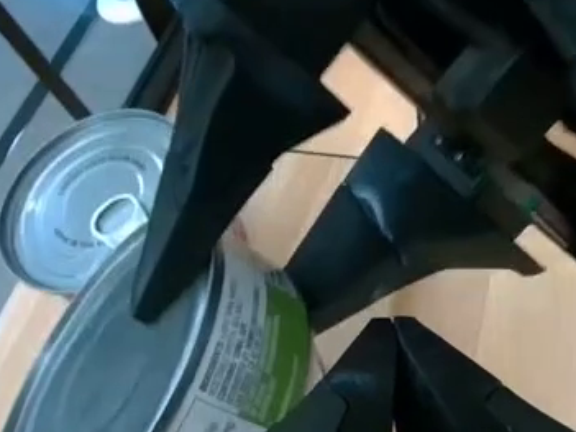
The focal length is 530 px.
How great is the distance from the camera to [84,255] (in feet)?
0.695

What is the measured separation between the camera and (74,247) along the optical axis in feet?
0.709

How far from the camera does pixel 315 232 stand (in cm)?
14.9

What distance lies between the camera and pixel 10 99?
77.73 inches

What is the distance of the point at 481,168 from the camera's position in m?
0.125

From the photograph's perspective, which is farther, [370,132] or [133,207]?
[370,132]

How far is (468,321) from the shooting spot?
0.847 ft

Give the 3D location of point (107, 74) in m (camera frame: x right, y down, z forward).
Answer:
(-0.614, -0.483, 1.935)

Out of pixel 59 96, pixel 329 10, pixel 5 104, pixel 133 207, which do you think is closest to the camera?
pixel 329 10

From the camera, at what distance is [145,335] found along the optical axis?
0.126 meters

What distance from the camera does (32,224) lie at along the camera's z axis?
0.225m

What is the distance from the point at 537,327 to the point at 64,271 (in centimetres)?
21.2

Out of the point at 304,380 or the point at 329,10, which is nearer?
the point at 329,10

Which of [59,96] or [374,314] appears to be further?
[59,96]

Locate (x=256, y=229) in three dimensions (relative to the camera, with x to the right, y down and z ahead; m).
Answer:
(-0.015, 0.007, 0.265)

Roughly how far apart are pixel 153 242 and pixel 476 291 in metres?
0.196

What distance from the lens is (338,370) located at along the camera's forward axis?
0.255 feet

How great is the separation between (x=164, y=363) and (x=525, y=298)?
0.204 meters

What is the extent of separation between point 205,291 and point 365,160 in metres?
0.063

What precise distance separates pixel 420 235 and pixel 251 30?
6.5cm

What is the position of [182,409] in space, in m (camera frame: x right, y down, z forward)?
(-0.019, 0.035, 0.095)

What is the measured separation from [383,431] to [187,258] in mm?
67

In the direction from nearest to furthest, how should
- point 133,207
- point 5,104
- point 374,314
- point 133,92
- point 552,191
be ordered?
1. point 552,191
2. point 133,207
3. point 374,314
4. point 133,92
5. point 5,104
